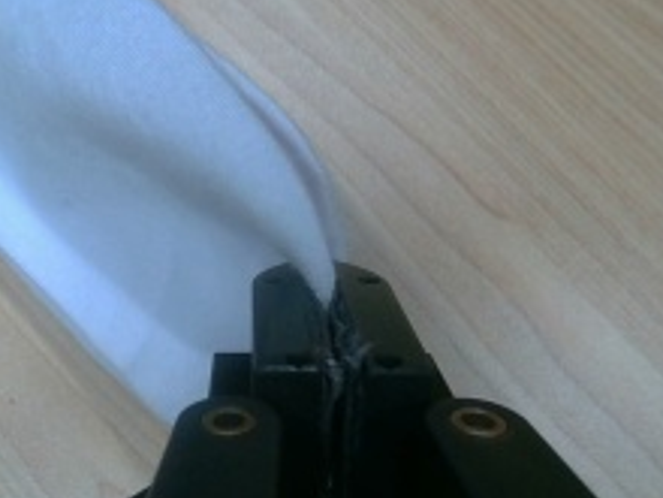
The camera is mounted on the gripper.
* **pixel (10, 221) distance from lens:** 16.7 cm.
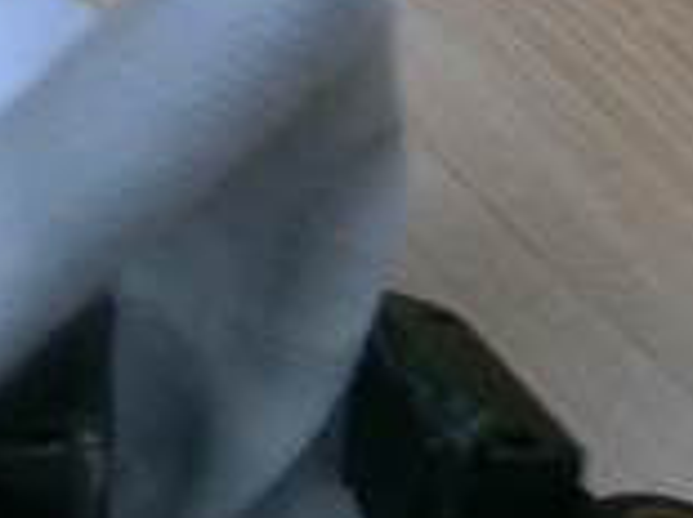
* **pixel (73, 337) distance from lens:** 8.4 cm.
